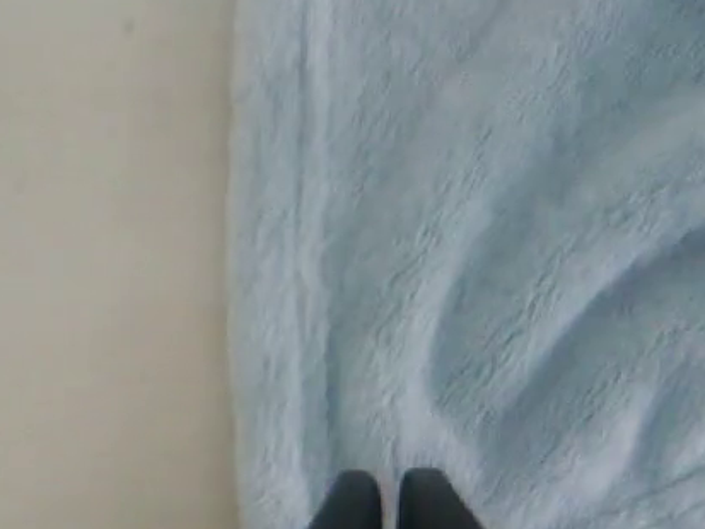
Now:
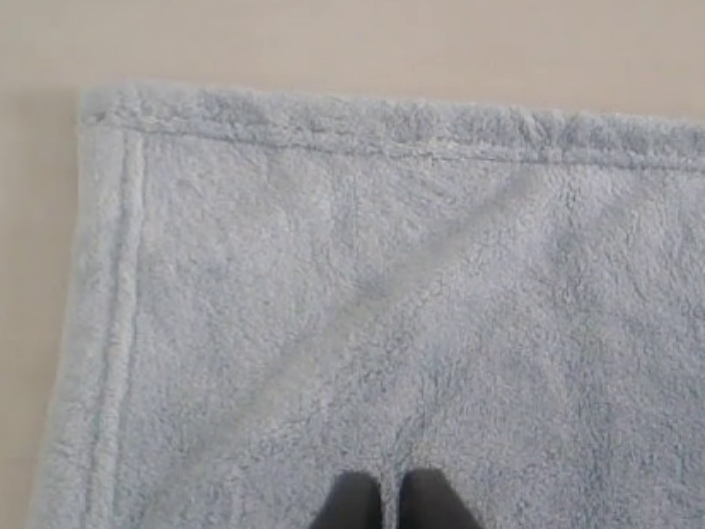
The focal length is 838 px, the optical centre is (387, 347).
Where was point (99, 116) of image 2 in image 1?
out of view
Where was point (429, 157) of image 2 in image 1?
out of view
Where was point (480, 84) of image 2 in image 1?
out of view
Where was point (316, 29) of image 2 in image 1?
out of view
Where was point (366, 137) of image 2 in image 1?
out of view
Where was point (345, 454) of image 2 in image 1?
out of view
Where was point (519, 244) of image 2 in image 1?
out of view
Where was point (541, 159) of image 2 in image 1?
out of view
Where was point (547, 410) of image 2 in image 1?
out of view
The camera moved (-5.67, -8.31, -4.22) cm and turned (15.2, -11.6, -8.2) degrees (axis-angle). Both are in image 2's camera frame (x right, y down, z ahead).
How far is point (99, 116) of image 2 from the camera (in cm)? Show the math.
Same point in image 1: out of view, so can't triangulate
Estimated depth ≈ 29.1 cm
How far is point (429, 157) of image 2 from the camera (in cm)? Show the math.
Same point in image 1: out of view, so can't triangulate
Estimated depth ≈ 30.3 cm
